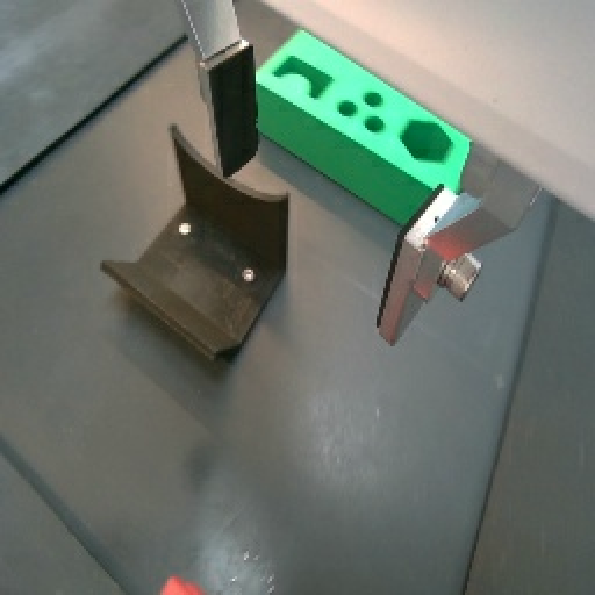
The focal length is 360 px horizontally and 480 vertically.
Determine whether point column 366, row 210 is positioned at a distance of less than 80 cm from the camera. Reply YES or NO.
YES

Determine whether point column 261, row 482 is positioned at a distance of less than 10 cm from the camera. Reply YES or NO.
NO

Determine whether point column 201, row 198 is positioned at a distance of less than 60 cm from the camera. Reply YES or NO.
YES

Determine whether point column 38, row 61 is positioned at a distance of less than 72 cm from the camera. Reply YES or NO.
YES

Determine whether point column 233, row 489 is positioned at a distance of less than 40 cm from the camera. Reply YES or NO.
YES

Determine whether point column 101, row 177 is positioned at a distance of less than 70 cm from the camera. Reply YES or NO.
YES

